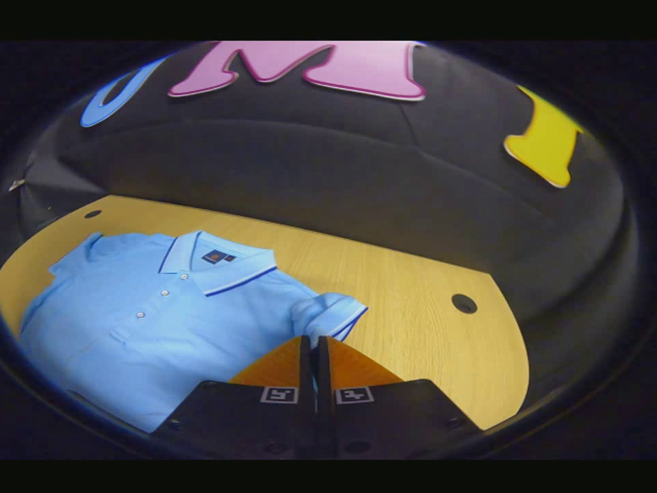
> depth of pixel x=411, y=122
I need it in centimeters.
21.8
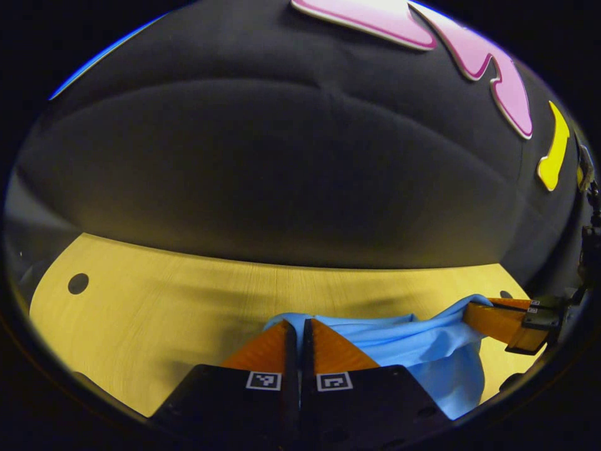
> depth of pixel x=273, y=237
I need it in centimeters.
20.9
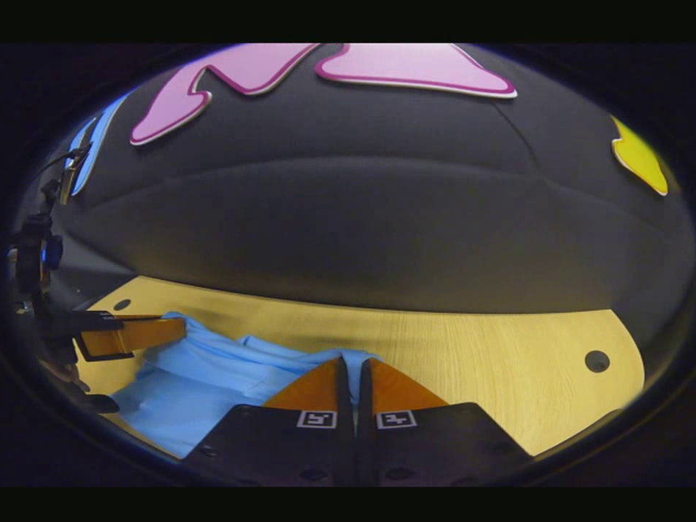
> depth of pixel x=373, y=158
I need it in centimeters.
16.3
